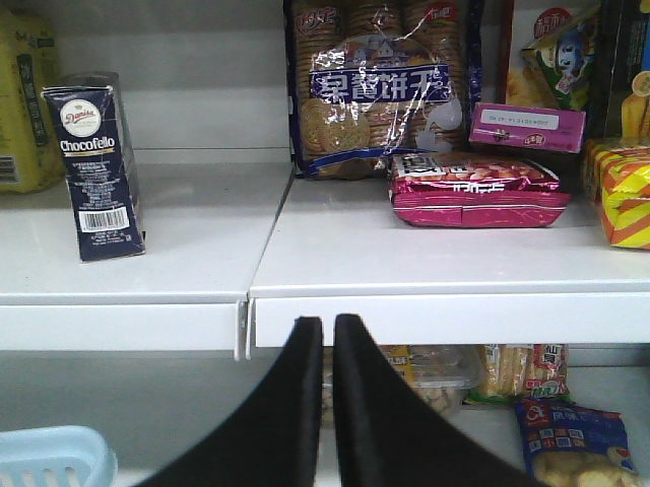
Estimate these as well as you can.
Taking depth into account, the large biscuit pack located at (376, 91) and the point at (9, 284) are 14.0 in apart.
The cookies located at (96, 167) sits 13.1 in from the camera.
The large biscuit pack located at (376, 91) has a depth from the camera of 19.8 in.
In camera coordinates, the point at (293, 130) has a depth of 21.6 in.
